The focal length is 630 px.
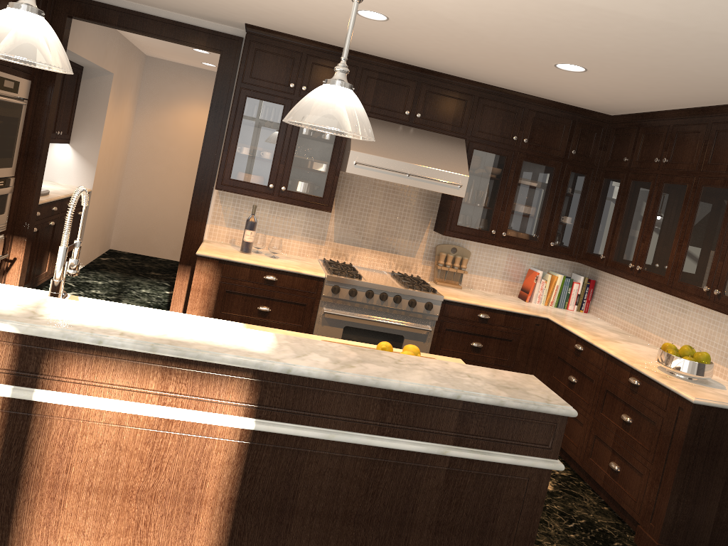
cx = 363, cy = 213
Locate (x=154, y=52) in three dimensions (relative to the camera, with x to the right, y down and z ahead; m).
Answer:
(-2.57, -1.97, 7.71)

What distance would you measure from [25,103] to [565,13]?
12.0 feet

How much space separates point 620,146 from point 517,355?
1858 millimetres

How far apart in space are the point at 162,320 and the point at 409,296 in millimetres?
2859

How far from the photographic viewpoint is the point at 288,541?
6.39 ft

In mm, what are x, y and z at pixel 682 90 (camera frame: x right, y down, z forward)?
(1935, -748, 3817)

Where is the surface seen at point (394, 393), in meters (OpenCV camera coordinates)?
(0.09, 0.56, 1.95)

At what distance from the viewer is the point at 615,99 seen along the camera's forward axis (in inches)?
177

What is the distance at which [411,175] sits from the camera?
4638 millimetres

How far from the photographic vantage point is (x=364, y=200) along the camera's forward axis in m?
5.24

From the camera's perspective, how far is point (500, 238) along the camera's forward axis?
515 cm

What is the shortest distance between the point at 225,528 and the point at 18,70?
363 centimetres

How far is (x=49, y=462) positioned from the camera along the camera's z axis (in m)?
1.80

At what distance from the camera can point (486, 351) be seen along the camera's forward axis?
4913 millimetres

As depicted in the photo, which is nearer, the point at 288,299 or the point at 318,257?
the point at 288,299

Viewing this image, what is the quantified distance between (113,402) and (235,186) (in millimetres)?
3063

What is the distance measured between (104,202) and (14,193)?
9.44ft

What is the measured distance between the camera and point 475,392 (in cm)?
199

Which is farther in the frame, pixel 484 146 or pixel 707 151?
pixel 484 146

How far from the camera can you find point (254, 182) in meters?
4.78

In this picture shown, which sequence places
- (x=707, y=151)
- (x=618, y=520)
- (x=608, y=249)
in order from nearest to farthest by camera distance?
(x=618, y=520) < (x=707, y=151) < (x=608, y=249)

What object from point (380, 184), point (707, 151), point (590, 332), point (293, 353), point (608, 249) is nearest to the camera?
point (293, 353)

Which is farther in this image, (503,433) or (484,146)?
(484,146)
